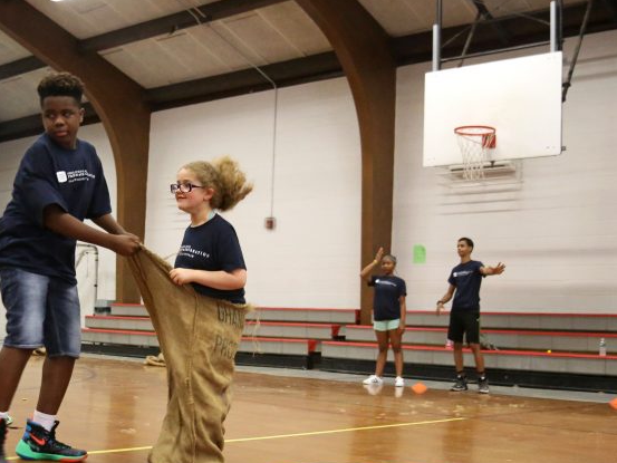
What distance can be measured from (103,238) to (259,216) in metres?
12.8

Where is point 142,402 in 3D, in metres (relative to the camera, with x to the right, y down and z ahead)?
(-1.37, 1.41, 6.37)

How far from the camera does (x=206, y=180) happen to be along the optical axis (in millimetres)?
3513

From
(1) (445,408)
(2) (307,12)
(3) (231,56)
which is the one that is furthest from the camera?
(3) (231,56)

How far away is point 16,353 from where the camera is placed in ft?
10.6

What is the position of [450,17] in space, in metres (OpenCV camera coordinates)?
(2.25, -3.44, 13.34)

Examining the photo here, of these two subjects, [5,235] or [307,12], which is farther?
[307,12]

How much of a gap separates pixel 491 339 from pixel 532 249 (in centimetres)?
174

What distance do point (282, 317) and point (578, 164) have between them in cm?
569

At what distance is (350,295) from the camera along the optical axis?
14.5m

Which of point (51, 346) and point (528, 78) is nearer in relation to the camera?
point (51, 346)

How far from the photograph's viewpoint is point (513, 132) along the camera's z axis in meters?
10.8

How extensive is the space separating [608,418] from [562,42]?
7.35 m

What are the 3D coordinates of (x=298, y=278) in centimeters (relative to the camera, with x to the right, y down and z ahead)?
(-21, 91, 1527)

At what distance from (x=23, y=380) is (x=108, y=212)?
4.72 metres

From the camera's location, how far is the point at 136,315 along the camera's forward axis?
1636 centimetres

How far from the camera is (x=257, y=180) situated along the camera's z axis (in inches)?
632

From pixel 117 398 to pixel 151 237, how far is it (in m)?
11.4

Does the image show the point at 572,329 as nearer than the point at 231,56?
Yes

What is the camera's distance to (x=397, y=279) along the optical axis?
10357 millimetres

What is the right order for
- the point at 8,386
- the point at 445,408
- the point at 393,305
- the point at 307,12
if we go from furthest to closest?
the point at 307,12
the point at 393,305
the point at 445,408
the point at 8,386

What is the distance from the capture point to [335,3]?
507 inches

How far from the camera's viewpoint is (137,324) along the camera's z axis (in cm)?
1561
